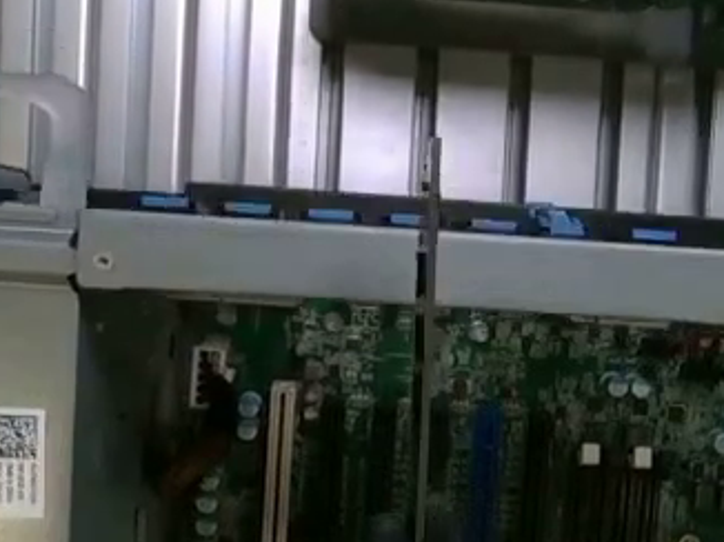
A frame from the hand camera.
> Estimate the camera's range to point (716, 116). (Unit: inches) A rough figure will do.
roughly 15 in
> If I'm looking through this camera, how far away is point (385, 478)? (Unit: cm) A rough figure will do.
roughly 35 cm
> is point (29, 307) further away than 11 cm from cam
yes
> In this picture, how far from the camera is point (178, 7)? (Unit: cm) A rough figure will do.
roughly 36 cm
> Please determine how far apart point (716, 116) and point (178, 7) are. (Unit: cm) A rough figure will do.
roughly 23 cm
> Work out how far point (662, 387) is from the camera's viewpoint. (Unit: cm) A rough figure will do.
roughly 36 cm
